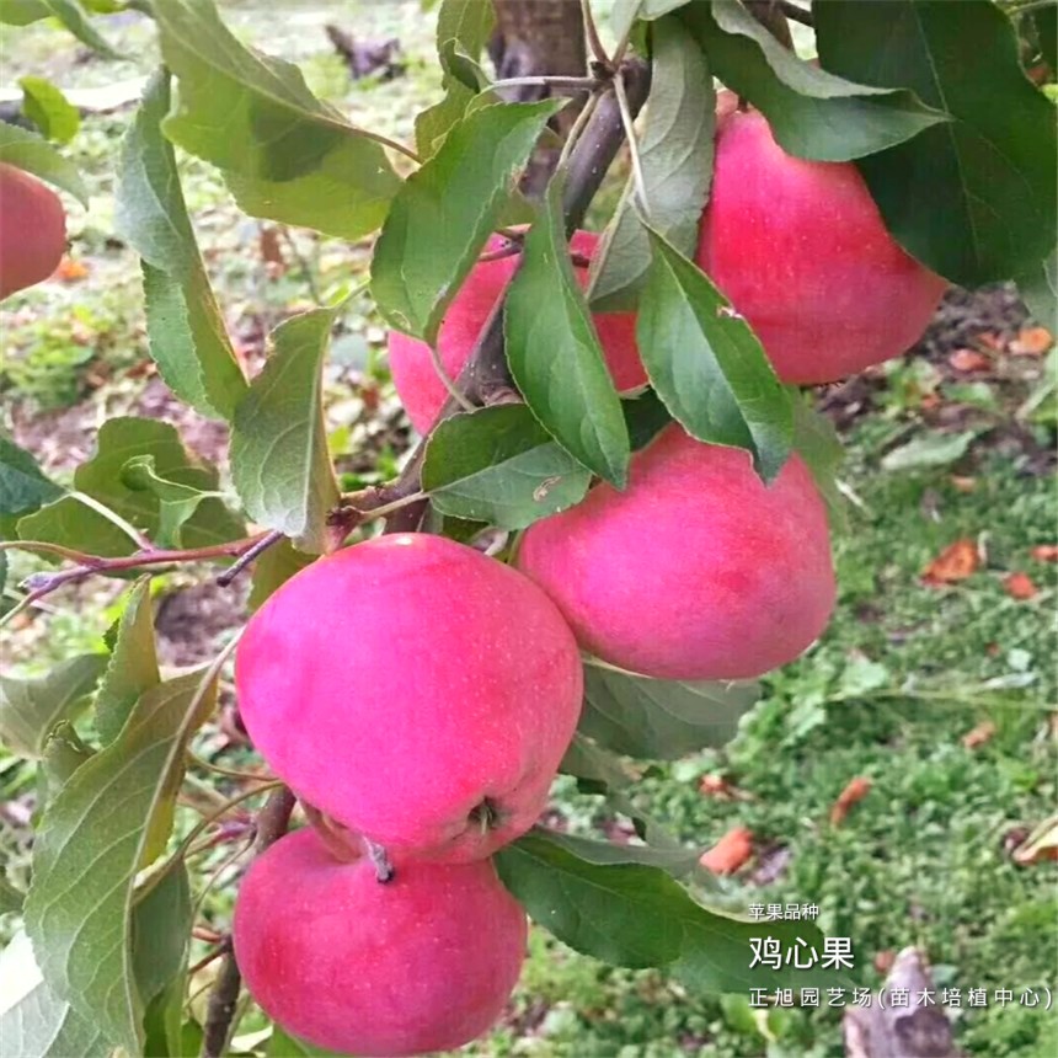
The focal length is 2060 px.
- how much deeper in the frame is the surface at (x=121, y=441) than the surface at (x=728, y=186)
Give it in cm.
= 8.7
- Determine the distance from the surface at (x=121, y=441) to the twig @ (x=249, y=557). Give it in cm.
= 8.9
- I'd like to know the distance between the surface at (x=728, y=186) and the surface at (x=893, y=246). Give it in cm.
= 3.2
